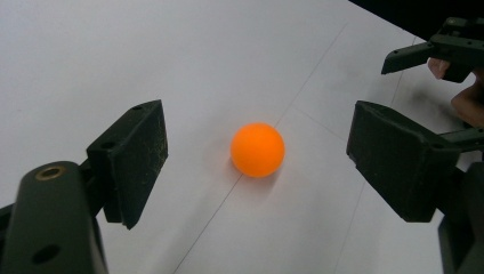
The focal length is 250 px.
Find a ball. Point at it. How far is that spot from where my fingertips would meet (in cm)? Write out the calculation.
Where the fingertips would meet: pixel (252, 126), depth ~ 10.8 cm
Ball: pixel (257, 150), depth ~ 16.7 cm
Forward = object depth - fingertip depth = 16.7 - 10.8 = 5.9 cm
Right of the fingertips ~ 0.6 cm
Down from the fingertips ~ 1.3 cm
Straight-line distance = sqrt(forward**2 + right**2 + down**2) = sqrt(5.9**2 + 0.6**2 + 1.3**2) = 6.1 cm
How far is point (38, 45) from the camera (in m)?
0.21
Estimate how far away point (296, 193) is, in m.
0.20
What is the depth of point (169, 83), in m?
0.22
